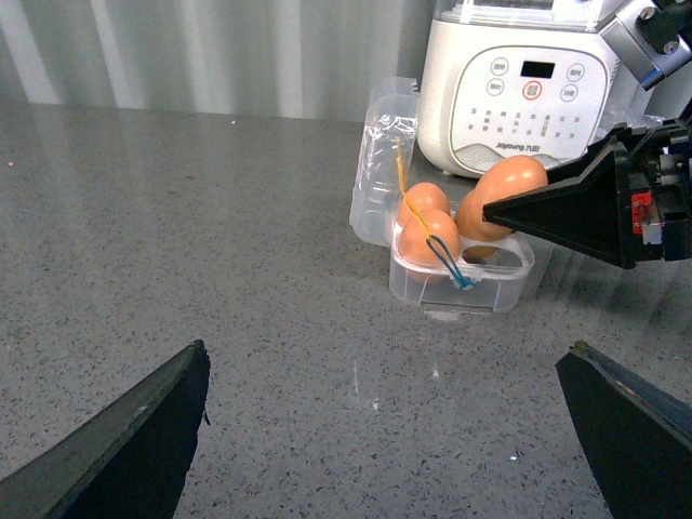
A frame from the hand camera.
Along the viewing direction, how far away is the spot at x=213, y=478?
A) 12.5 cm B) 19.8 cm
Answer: B
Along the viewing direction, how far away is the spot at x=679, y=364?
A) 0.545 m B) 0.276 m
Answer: B
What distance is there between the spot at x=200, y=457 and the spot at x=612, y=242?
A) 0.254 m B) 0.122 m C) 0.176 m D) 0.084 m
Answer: A
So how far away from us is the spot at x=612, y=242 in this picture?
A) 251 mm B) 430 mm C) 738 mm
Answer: A
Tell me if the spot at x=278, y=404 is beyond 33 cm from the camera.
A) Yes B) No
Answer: B
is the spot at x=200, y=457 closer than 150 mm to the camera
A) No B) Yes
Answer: A
